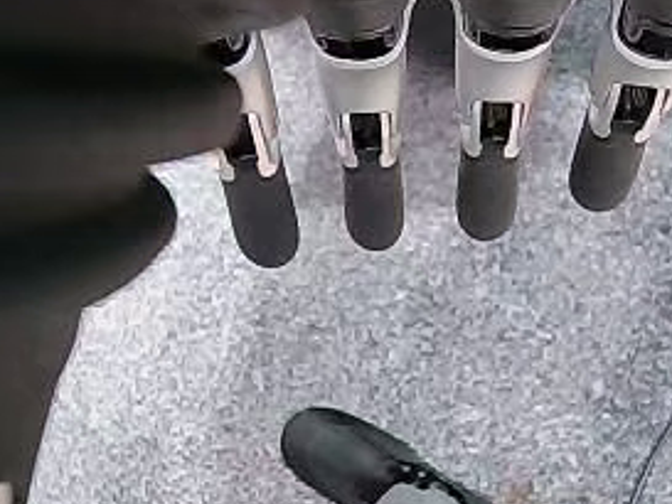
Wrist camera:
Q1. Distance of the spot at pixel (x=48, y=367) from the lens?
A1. 3 in.

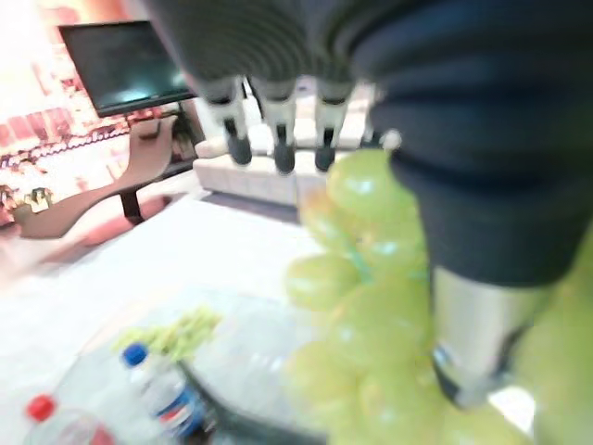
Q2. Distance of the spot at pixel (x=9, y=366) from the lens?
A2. 49 in.

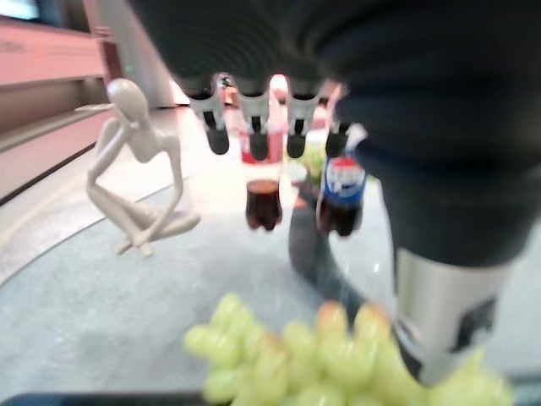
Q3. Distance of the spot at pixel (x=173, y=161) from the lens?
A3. 14 in.

